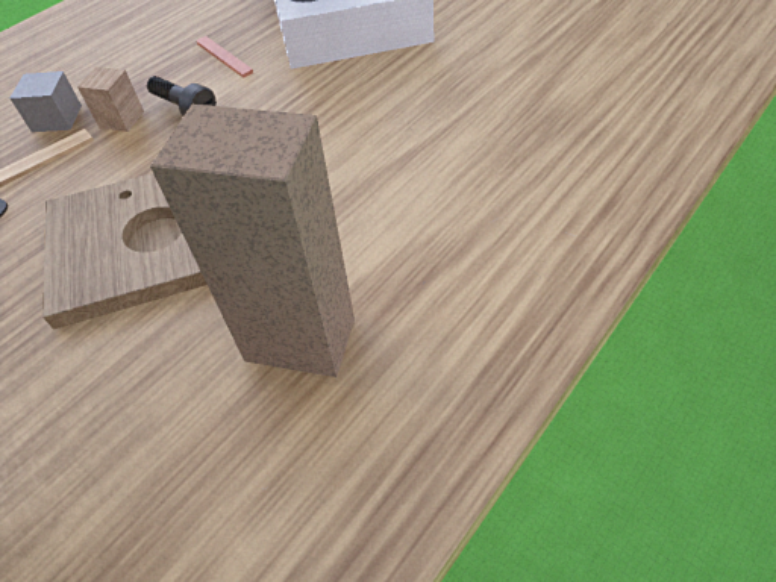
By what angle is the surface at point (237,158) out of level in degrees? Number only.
0
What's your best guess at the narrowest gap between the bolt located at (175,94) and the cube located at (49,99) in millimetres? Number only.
65
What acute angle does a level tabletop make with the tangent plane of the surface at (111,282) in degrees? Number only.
0
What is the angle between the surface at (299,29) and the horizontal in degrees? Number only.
90
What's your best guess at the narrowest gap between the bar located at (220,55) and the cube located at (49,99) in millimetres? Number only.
123
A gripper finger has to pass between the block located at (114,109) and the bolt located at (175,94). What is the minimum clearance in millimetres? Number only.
11
